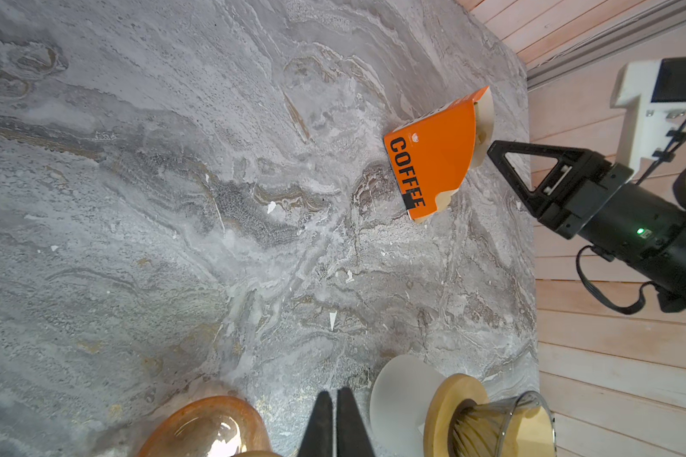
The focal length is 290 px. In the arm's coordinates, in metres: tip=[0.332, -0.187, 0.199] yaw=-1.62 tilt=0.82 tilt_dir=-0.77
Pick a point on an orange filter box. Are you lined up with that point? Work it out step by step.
Orange filter box: pixel (434, 149)
Spot straight below the gripper: (203, 325)
Gap right in the image ≈ 0.231 m
Gap up in the image ≈ 0.177 m
Image right, in the arm's axes = (cos(yaw), sin(yaw)) = (cos(-1.62), sin(-1.62)) = (-0.049, -0.999)
Image up, in the arm's axes = (-sin(yaw), cos(yaw)) = (0.999, -0.049)
Move = gap right · image right + gap up · image up = 0.231 · (-0.049, -0.999) + 0.177 · (0.999, -0.049) = (0.166, -0.239) m
Goal = tip + move = (0.332, -0.187) + (0.166, -0.239) = (0.498, -0.426) m
Distance to move = √(0.166² + (-0.239)²) = 0.291 m
Lined up (within 0.02 m)? 0.291 ≥ 0.02, so no
